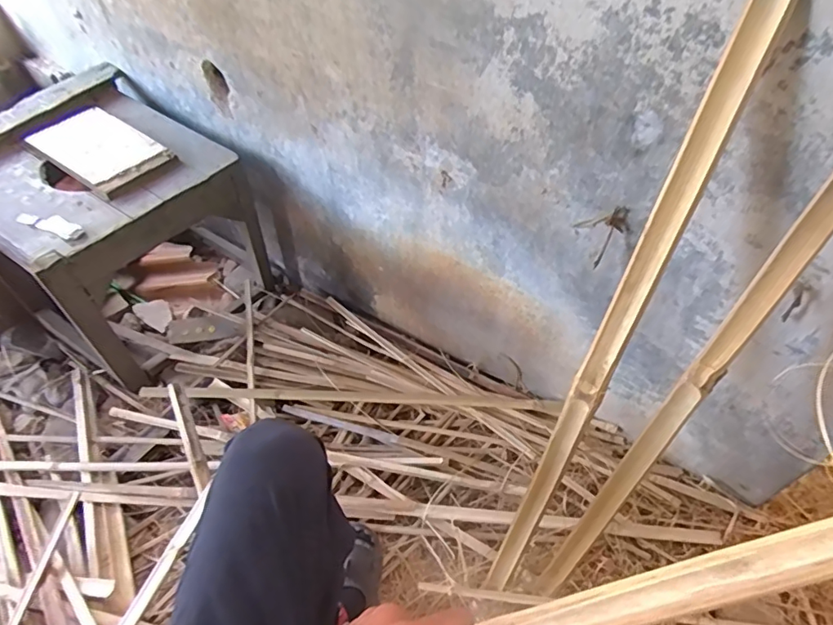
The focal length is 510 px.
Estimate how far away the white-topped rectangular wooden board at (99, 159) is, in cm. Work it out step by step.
Endpoints: (24, 140), (176, 159)
Actual span ~ 29.2 cm
Span in pixels = sqrt((176 - 24)**2 + (159 - 140)**2) = 153 px
Depth = focal length * actual span / span in pixels = 510 * 29.2 / 153 = 97.3 cm
